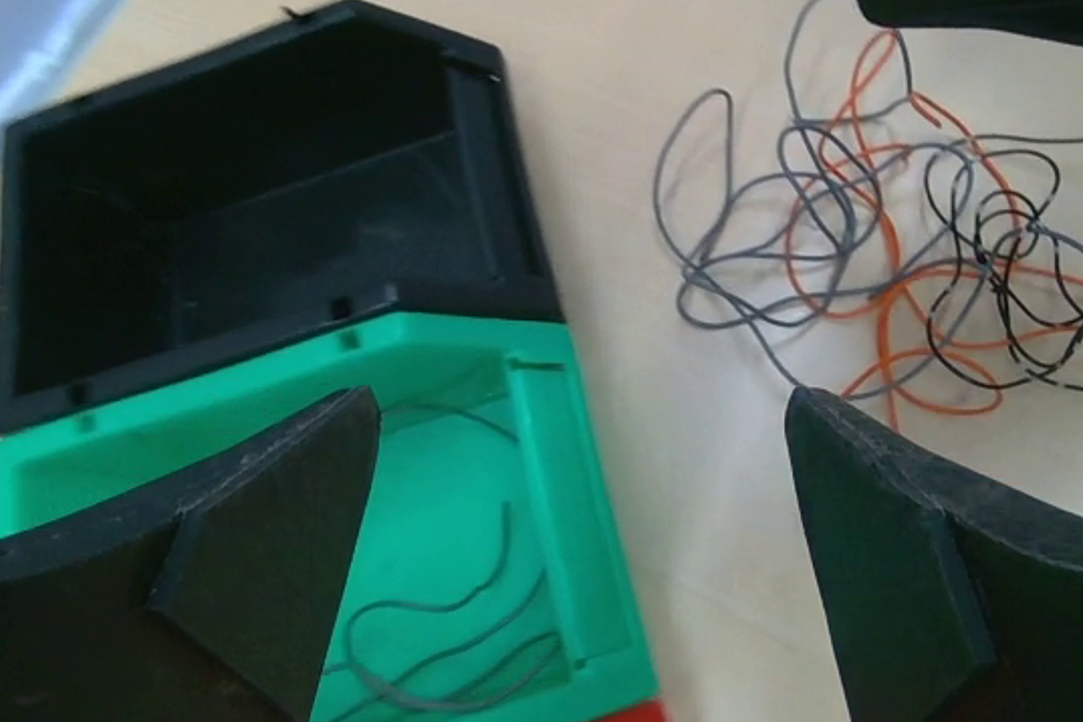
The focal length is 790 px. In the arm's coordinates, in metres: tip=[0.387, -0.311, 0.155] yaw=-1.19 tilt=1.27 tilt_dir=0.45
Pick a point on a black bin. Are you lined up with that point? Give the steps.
Black bin: pixel (315, 174)
Going straight down, the gripper lands at: (676, 501)
Error right in the picture ≈ -0.151 m
Error up in the picture ≈ 0.141 m
Picture right, in the arm's axes = (cos(yaw), sin(yaw)) = (cos(-1.19), sin(-1.19)) = (0.372, -0.928)
Picture up, in the arm's axes = (-sin(yaw), cos(yaw)) = (0.928, 0.372)
Move = error right * picture right + error up * picture up = -0.151 * (0.372, -0.928) + 0.141 * (0.928, 0.372) = (0.075, 0.193) m
New position = tip + move = (0.387, -0.311) + (0.075, 0.193) = (0.462, -0.118) m
Length of the move = sqrt(0.075^2 + 0.193^2) = 0.207 m
Lined up (within 0.02 m)? 0.207 >= 0.02, so no
